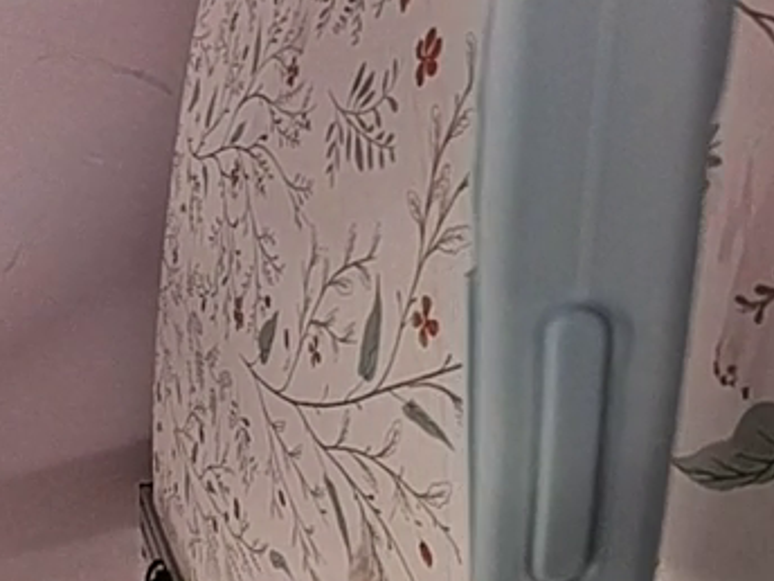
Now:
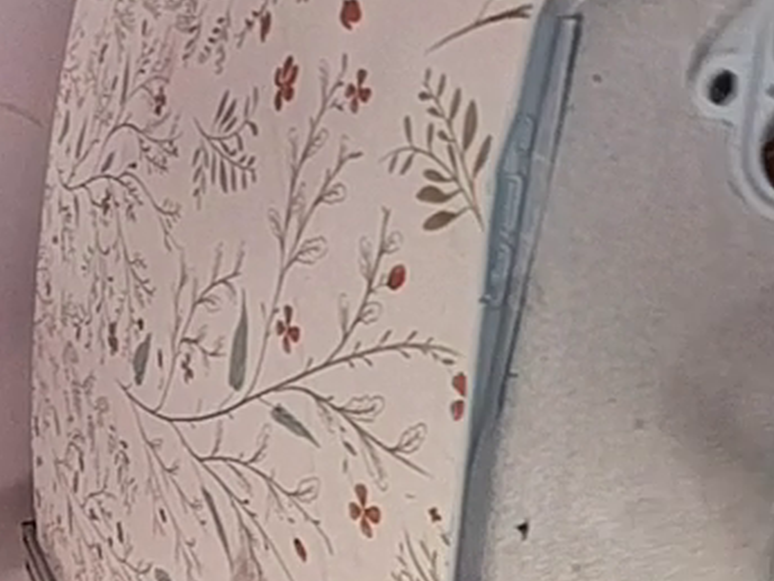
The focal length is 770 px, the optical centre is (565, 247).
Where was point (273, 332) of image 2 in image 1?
[409, 323]
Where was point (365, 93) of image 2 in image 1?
hidden
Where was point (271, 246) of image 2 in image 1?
[409, 231]
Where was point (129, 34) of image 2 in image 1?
[260, 3]
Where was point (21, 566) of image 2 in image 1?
[136, 525]
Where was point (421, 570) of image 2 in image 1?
out of view
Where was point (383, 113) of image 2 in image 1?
hidden
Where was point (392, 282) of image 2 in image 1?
hidden
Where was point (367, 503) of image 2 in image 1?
hidden
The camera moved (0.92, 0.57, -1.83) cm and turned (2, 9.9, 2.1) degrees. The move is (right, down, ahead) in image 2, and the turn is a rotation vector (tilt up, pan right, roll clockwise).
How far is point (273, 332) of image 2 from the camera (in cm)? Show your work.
Same point in image 1: (409, 323)
Lens distortion: too large to triangulate
Estimated depth: about 23.0 cm
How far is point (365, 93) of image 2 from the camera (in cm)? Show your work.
Same point in image 1: hidden, so can't triangulate
Estimated depth: about 20.3 cm
